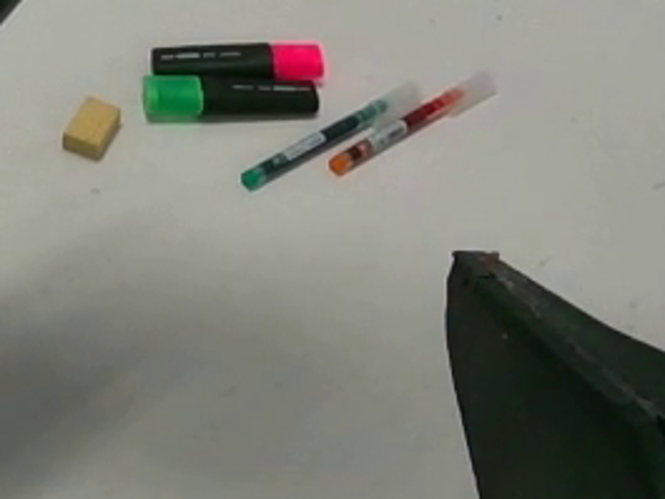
> How far from the camera would you say point (176, 262) is? Give it in cm. No need to be exact. Spell it out.
Fifty-one centimetres
> hey which is further back, point (151, 452) or point (580, 485)
Point (151, 452)
> Calculate the distance from point (244, 442) to point (498, 412). Give it in cm. No need to be exact. Spell it out.
Thirty-five centimetres
> Tell me the distance between the camera and point (176, 239). Give it in cm. No need to be exact. Spell it out.
Fifty-two centimetres
